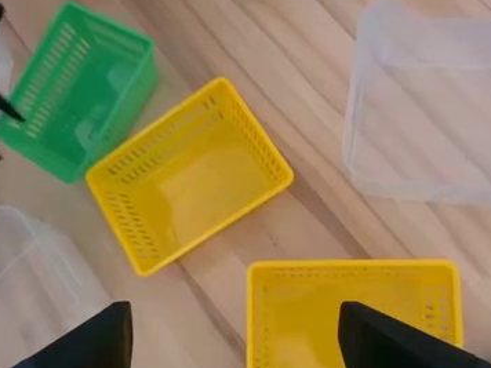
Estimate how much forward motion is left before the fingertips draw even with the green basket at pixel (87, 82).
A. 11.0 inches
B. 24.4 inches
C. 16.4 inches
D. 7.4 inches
C
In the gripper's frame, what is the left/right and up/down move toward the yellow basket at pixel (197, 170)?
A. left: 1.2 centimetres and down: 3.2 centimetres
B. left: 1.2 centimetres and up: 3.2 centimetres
A
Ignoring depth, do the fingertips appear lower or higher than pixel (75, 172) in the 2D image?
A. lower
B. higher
A
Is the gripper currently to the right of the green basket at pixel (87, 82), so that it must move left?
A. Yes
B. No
A
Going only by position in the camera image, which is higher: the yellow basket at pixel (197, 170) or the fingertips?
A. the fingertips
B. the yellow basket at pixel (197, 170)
B
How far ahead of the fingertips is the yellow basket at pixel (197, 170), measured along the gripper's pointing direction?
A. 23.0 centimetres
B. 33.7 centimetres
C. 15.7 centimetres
B
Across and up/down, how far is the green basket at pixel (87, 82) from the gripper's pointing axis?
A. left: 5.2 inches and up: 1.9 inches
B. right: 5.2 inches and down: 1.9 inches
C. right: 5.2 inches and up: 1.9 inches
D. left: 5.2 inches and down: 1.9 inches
A
